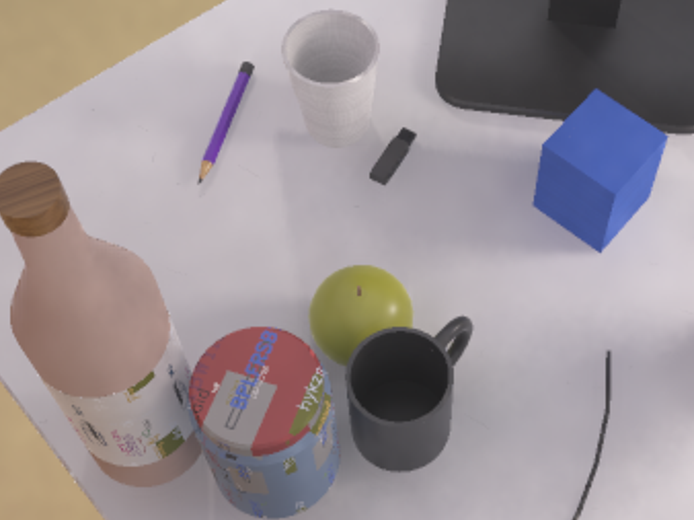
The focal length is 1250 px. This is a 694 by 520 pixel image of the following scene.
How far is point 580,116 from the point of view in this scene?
0.854 meters

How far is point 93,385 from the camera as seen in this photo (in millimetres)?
684

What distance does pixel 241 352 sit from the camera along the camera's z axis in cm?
73.3

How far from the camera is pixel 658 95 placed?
94.7 cm

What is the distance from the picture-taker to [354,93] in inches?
34.64

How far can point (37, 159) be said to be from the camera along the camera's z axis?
0.955 metres

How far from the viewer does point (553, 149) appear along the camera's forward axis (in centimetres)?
84.2

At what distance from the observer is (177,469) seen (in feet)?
2.697

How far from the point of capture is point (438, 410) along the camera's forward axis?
756mm
